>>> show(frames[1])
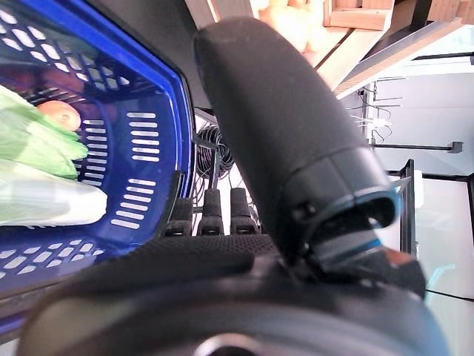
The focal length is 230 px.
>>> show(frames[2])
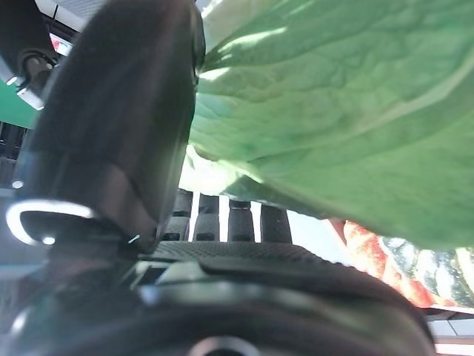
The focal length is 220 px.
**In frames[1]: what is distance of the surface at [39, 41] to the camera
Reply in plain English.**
Close to 240 millimeters.

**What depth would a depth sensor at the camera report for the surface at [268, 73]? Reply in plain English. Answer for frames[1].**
Approximately 66 millimeters.

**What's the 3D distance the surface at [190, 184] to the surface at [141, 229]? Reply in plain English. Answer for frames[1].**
They're about 109 millimeters apart.

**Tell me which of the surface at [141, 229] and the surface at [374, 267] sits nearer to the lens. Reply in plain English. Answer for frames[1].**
The surface at [374, 267] is nearer the lens.

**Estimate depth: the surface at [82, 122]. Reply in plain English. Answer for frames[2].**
Roughly 51 millimeters from the viewpoint.

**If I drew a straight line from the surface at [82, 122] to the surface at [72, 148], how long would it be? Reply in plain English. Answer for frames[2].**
Close to 6 millimeters.

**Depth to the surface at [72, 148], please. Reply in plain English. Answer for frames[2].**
The camera is 49 millimeters from the surface at [72, 148].

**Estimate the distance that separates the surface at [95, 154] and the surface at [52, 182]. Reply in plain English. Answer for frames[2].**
About 10 millimeters apart.

